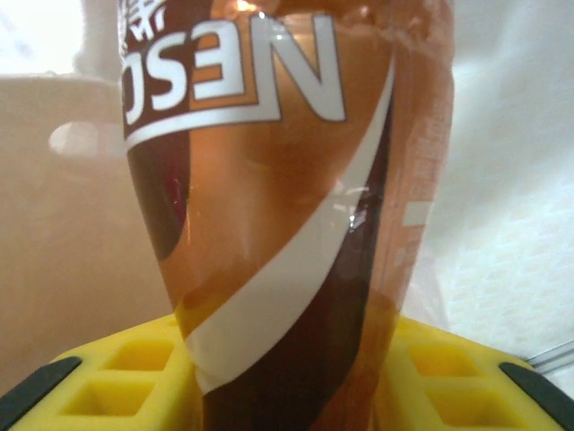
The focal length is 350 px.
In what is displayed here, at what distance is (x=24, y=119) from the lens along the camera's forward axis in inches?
7.19

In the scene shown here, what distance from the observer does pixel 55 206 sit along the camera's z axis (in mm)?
232

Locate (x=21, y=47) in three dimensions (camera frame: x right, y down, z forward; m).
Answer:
(-0.206, -0.130, 0.272)

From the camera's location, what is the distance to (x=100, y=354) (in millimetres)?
67

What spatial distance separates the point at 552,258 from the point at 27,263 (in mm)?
620

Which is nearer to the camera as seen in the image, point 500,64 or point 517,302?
point 500,64

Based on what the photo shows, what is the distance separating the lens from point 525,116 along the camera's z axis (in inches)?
12.88

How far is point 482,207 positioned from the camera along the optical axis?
417 millimetres

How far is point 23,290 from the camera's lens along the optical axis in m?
0.263

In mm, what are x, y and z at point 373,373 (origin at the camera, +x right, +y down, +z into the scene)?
(16, 28, 62)

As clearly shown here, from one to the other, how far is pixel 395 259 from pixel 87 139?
0.215m

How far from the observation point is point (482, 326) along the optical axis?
2.144 ft

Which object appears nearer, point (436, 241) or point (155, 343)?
point (155, 343)

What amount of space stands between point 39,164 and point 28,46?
13.5 cm

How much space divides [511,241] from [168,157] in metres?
0.526

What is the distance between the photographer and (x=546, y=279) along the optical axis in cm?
54.0

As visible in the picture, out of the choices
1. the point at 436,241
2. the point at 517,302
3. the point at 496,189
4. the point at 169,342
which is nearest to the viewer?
the point at 169,342

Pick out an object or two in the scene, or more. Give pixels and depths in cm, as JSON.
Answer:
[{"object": "brown bottle", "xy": [270, 206], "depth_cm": 5.2}]
